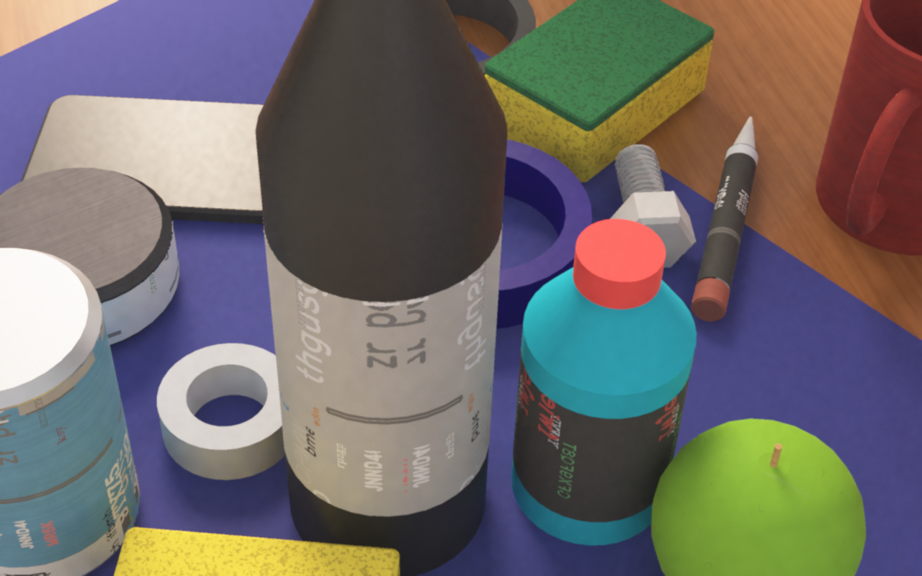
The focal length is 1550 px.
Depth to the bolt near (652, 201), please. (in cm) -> About 67.6 cm
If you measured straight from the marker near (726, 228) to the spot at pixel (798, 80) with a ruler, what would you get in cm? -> About 14.0 cm
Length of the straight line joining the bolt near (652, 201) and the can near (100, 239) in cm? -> About 23.6 cm
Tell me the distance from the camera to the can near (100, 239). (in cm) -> About 64.7 cm
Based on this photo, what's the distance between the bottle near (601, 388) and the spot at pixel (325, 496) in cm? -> About 10.6 cm
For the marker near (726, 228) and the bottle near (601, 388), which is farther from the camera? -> The marker
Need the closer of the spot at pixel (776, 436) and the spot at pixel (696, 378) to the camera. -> The spot at pixel (776, 436)
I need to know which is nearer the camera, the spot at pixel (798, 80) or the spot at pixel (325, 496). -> The spot at pixel (325, 496)
